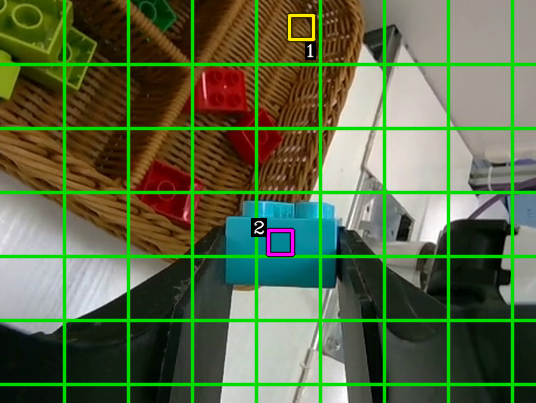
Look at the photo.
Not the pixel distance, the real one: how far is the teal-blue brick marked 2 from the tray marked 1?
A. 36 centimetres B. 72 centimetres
A

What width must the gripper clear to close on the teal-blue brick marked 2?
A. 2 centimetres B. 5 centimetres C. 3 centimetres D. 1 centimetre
C

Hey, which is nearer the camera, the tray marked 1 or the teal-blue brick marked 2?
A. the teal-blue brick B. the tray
A

